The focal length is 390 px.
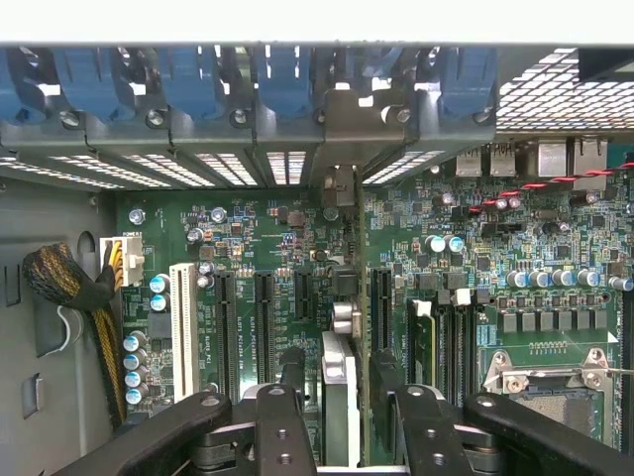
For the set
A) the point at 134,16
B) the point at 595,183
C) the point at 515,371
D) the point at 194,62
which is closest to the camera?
the point at 134,16

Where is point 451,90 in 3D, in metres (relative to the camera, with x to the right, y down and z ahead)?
(0.031, -0.034, 0.088)

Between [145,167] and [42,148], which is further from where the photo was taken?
[145,167]

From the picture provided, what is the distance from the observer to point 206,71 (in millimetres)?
82

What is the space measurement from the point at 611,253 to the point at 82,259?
0.28m

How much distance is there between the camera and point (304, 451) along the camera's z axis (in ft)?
0.26

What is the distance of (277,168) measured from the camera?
0.14 meters

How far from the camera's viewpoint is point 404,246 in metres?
0.21

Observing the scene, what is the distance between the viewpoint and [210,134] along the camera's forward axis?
96 millimetres

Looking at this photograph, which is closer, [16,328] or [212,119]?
[212,119]

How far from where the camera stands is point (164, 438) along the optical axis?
0.08 m

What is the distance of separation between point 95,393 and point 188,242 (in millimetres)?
85

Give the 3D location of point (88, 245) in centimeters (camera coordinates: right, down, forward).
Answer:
(-11.0, 0.1, 18.8)

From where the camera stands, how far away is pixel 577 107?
0.462ft

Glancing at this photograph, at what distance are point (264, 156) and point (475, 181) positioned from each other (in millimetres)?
139

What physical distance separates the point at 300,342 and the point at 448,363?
3.18 inches

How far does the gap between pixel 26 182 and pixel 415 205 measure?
17.5 centimetres

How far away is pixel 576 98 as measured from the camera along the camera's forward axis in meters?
0.13

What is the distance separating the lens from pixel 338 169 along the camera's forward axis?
136 millimetres

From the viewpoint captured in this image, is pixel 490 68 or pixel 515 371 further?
pixel 515 371

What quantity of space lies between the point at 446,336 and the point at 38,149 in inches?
7.70

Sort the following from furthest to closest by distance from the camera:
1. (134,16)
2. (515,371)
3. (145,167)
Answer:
(515,371) > (145,167) > (134,16)

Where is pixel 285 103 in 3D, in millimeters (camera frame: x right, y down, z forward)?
(-7, -31, 88)
